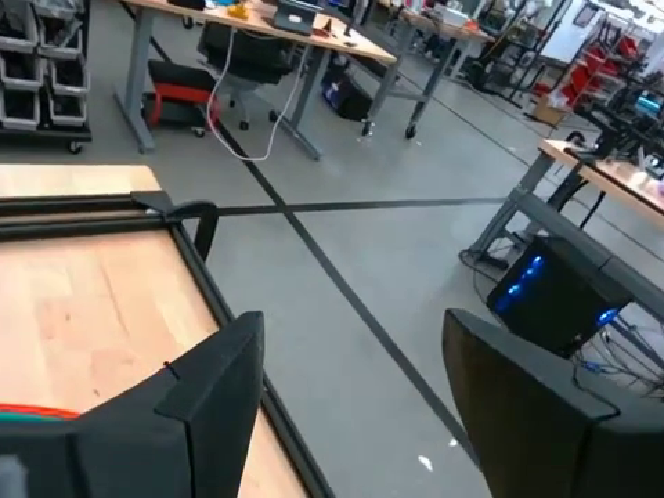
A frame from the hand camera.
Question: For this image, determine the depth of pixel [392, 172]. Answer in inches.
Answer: 139 in

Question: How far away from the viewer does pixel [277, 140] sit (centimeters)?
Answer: 320 cm

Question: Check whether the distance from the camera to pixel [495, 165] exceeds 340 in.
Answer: no

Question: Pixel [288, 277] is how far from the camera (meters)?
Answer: 2.12 m

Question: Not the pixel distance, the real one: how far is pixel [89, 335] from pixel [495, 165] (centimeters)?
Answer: 458 cm

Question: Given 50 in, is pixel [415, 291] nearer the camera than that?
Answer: no

